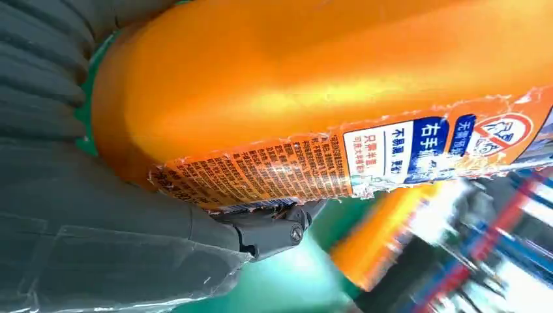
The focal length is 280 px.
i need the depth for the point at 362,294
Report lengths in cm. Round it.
Looks like 75 cm.
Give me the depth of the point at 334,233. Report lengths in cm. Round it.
I'd say 47 cm.
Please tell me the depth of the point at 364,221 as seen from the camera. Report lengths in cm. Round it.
Approximately 48 cm.
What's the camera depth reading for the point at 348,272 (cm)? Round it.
Roughly 46 cm.
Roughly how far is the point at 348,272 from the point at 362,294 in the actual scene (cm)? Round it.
Looks like 36 cm.
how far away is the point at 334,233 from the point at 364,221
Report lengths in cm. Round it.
They're about 6 cm apart.
